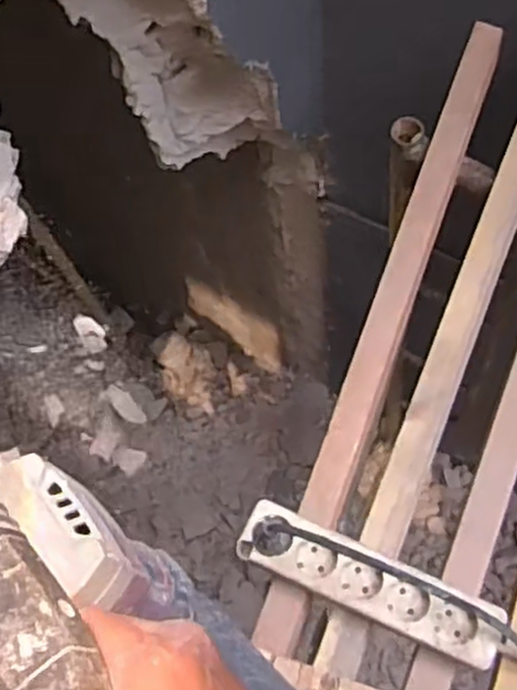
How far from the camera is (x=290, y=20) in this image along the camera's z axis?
117.1cm

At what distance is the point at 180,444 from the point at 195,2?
6.212ft

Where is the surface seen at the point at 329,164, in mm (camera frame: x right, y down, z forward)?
(143, -355, 1509)

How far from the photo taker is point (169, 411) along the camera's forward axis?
272.6 cm

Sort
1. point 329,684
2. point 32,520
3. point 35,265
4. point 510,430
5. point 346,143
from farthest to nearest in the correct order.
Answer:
point 35,265 → point 346,143 → point 510,430 → point 329,684 → point 32,520

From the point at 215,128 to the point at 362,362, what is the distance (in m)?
0.63

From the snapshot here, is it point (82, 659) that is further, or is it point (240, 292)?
point (240, 292)

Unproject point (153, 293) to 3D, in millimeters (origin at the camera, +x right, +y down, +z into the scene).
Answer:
(-370, -180, 2758)

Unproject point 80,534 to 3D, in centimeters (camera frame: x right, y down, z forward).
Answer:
(-8.9, 9.6, 38.8)

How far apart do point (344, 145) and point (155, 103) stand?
38.8 centimetres

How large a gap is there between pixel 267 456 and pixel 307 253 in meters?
0.87

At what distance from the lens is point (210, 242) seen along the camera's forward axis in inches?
91.00

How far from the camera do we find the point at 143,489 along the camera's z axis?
8.404 ft

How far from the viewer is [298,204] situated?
1.74 m

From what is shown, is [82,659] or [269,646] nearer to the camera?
[82,659]

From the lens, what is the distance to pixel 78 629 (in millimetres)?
310

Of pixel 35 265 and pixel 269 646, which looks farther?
pixel 35 265

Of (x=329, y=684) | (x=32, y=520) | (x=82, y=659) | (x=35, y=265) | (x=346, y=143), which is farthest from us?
(x=35, y=265)

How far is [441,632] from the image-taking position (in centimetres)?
64.8

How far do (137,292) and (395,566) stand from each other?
2.25 m

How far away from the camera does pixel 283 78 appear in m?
1.26

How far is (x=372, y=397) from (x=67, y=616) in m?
0.50

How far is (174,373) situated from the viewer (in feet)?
9.21
